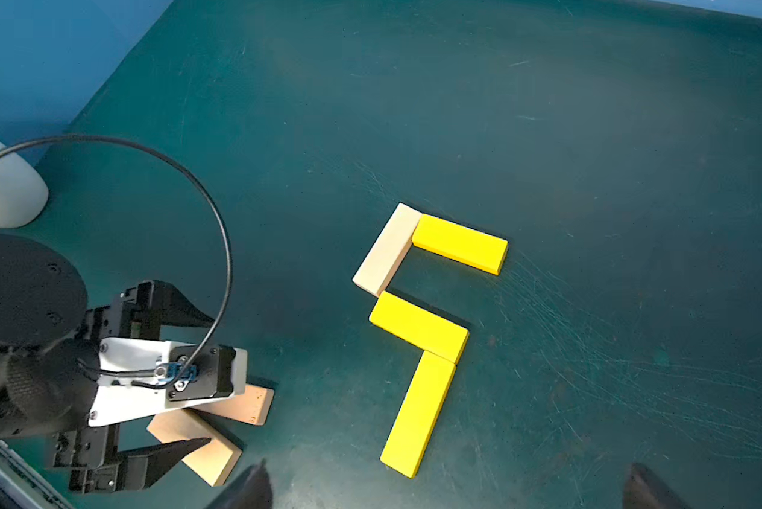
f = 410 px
How far does the arm still need to advance before the fingertips are even with the yellow bar at (x=432, y=333) (inches)?

About 9.6 inches

How far sideways must you move the gripper to be aligned with the yellow block at (x=416, y=418) (inches)?

Left: 0.8 inches

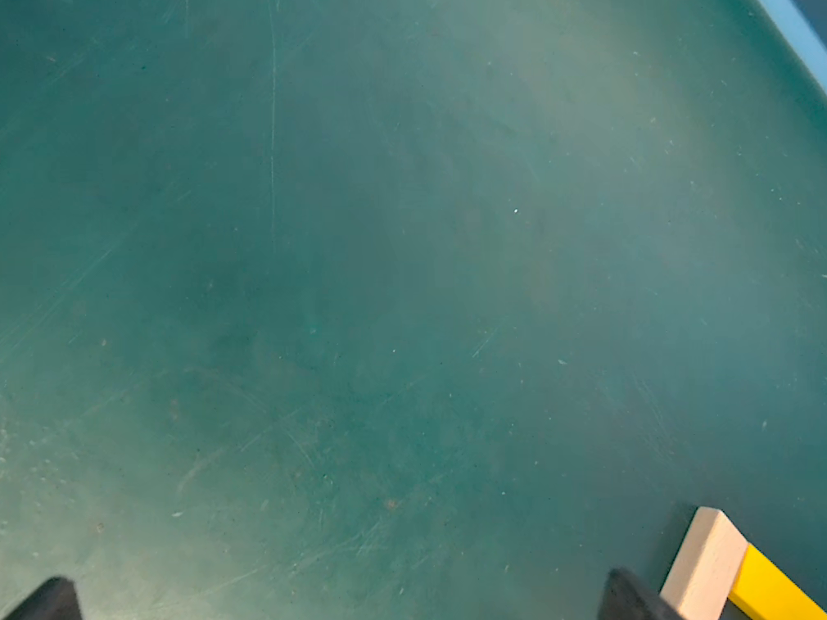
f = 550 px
How far does the arm still need to advance before the fingertips are even with the yellow block at (x=765, y=595) (inches)?

About 5.3 inches

How far sideways must you move the gripper to be aligned with the yellow block at (x=765, y=595) (inches)?

Right: 9.6 inches

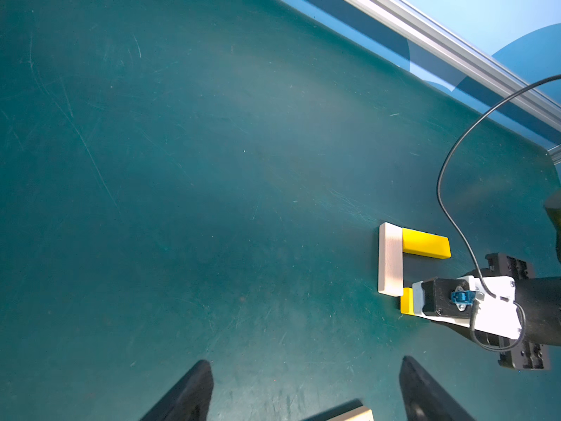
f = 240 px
How far does the arm still need to advance before the fingertips are even with the yellow block at (x=425, y=244) (inches)?

About 8.2 inches

How far sideways must you move the gripper to be aligned with the yellow block at (x=425, y=244) (inches)?

Right: 6.4 inches

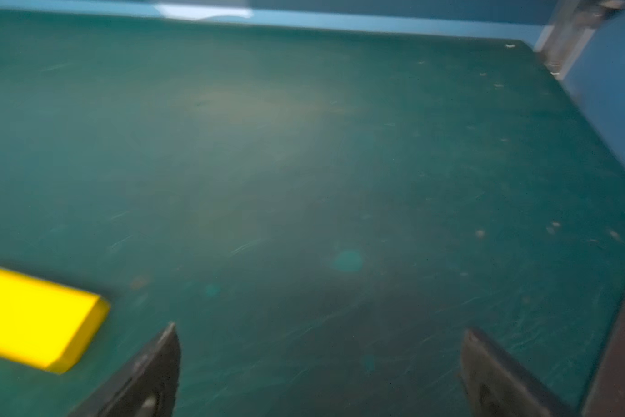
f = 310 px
How far does the arm still need to advance before the fingertips are even with the yellow block at (x=19, y=317) (inches)?

About 2.1 inches

How far sideways must you move the gripper to be aligned with the yellow block at (x=19, y=317) (inches)?

Left: 6.3 inches

